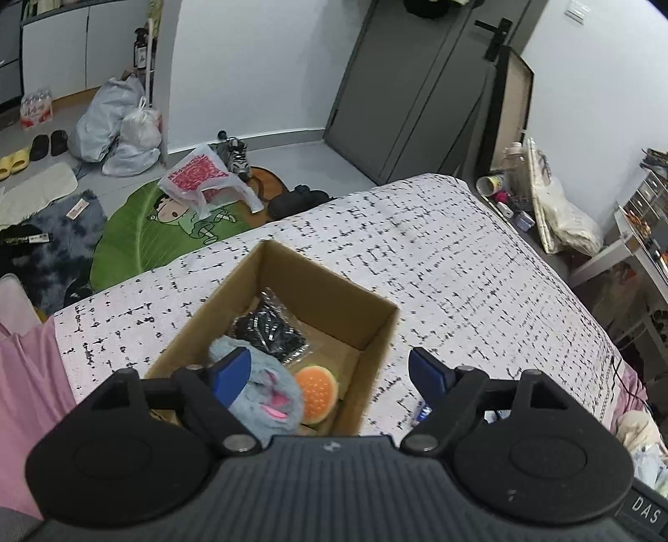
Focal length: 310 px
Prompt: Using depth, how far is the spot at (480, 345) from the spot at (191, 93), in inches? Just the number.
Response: 50.6

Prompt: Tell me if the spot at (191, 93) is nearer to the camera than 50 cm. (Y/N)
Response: N

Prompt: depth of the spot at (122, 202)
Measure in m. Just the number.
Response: 0.982

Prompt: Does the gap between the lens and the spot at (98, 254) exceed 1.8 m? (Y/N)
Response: N

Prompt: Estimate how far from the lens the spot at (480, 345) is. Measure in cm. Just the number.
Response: 41.3

